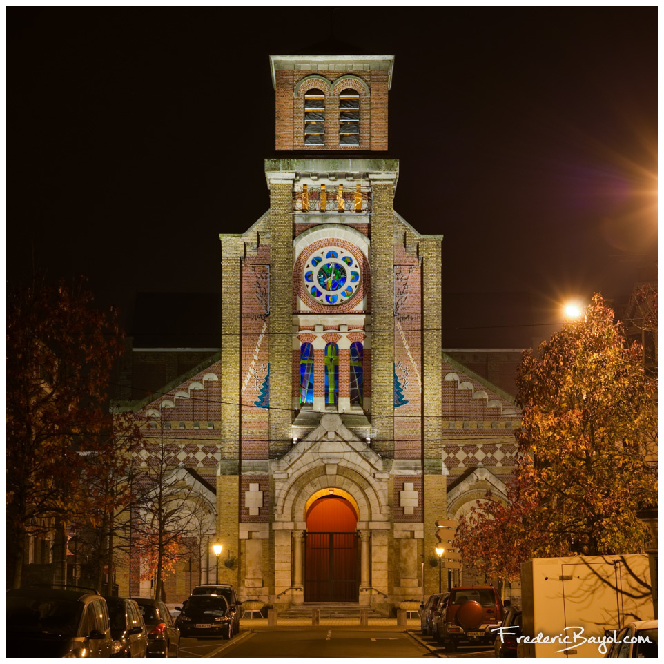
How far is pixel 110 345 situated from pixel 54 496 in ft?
14.9

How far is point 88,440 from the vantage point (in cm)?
2598

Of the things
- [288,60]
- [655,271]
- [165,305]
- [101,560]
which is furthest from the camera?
[165,305]

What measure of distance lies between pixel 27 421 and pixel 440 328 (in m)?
26.8

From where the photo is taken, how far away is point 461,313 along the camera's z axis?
7306 cm

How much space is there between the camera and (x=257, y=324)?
156 ft

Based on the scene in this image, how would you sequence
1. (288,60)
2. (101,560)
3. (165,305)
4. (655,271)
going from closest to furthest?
(101,560) < (655,271) < (288,60) < (165,305)

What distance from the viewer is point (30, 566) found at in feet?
113

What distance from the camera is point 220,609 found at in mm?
34781

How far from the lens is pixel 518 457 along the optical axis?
30641 millimetres

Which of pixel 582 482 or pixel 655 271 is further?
pixel 655 271

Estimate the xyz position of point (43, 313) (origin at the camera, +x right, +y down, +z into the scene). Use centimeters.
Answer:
(-629, -40, 2416)

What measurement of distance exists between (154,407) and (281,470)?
694cm

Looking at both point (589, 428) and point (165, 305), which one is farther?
point (165, 305)

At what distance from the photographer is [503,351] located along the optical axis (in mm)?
62281

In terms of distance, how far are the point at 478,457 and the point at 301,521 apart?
353 inches

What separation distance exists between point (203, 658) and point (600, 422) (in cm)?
1110

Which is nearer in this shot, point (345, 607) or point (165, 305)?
point (345, 607)

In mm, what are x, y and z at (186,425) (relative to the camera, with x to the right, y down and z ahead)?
(-6424, 4116, 48719)

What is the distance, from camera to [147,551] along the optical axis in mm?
42906

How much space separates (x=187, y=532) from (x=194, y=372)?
7301mm

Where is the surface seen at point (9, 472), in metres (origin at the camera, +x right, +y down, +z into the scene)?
(-6.53, 2.84, 22.39)

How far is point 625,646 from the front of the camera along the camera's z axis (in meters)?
14.3
